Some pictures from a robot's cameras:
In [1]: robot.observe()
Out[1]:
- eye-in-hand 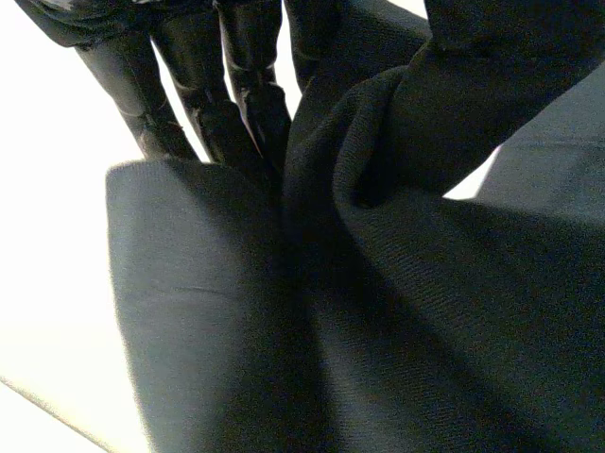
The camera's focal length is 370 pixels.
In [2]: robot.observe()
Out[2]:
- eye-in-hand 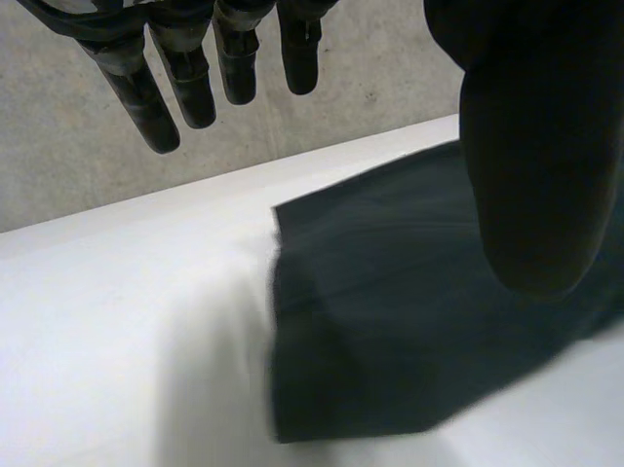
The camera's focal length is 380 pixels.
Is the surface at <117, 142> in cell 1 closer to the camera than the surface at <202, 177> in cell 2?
Yes.
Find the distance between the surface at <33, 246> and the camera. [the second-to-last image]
54.5 cm.
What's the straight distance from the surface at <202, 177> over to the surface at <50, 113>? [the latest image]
23.7 cm.
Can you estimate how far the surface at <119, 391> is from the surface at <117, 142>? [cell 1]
39.7 cm.
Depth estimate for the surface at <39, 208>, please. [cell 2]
60.1 cm.
